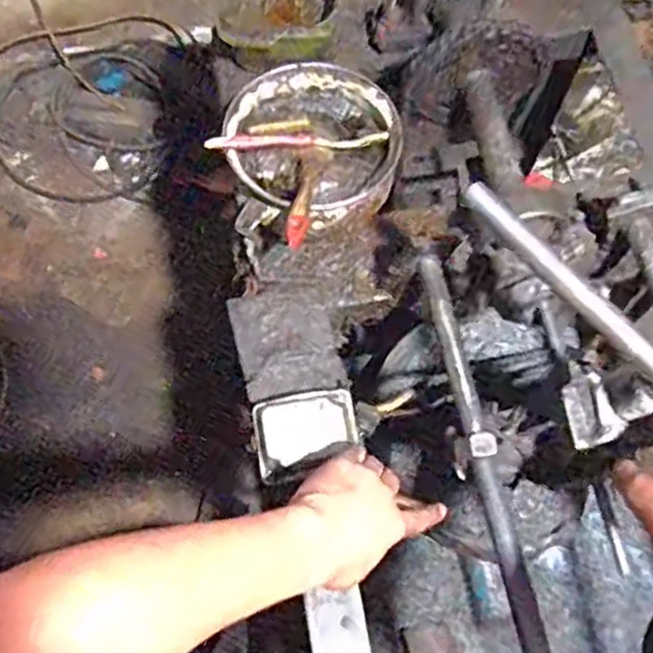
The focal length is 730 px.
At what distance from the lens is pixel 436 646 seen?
3.268ft

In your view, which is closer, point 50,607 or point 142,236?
point 50,607

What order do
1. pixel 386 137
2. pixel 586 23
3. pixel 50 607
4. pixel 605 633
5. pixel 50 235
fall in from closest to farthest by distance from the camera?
pixel 50 607 → pixel 386 137 → pixel 586 23 → pixel 605 633 → pixel 50 235

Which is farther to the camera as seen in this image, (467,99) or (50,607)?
(467,99)

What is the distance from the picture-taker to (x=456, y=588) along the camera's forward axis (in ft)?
3.32

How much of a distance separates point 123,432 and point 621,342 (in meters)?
1.13

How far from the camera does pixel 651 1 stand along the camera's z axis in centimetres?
171.5

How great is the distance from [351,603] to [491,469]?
6.77 inches

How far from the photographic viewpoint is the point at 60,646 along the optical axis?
0.32 meters

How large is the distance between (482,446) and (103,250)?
1.17m

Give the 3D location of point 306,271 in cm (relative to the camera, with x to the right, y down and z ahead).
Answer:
(-2.1, -5.8, 76.0)

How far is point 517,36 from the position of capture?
2.393ft

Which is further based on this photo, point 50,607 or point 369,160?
point 369,160

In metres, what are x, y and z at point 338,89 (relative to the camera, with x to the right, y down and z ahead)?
(0.013, -0.256, 0.782)

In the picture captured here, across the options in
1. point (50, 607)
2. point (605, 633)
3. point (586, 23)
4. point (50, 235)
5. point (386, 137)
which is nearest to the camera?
point (50, 607)

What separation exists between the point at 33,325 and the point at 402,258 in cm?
103.9

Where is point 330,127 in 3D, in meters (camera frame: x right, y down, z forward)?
(0.004, -0.211, 0.766)

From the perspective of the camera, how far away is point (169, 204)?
62.55 inches

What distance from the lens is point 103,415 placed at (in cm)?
145.7

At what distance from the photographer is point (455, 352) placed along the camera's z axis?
0.64m

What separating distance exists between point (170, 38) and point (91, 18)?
0.17 meters

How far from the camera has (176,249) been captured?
1.57m

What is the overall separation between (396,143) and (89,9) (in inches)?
43.74
